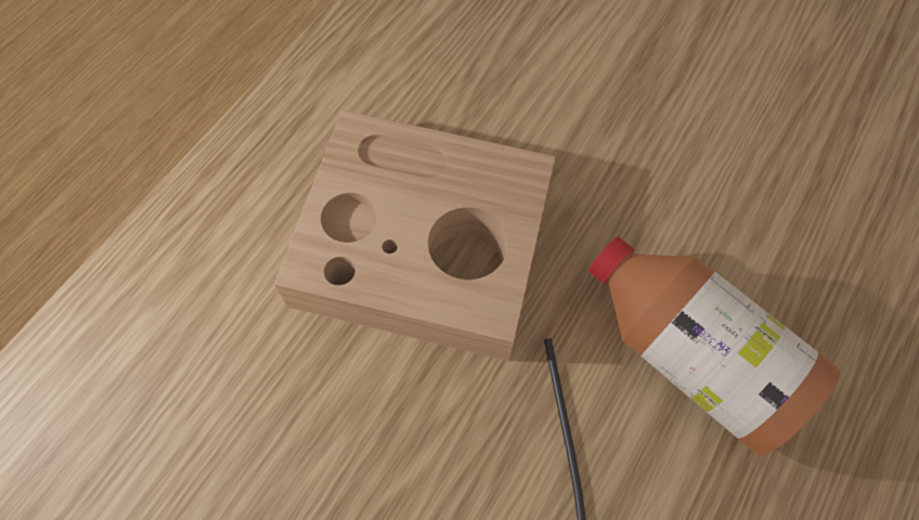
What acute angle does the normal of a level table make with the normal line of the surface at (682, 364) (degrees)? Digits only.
64
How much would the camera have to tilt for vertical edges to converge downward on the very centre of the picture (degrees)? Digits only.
24
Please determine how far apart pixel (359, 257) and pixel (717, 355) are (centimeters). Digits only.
22.2
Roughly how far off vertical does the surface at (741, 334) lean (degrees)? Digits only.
88
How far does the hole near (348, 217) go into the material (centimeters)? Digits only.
1.3
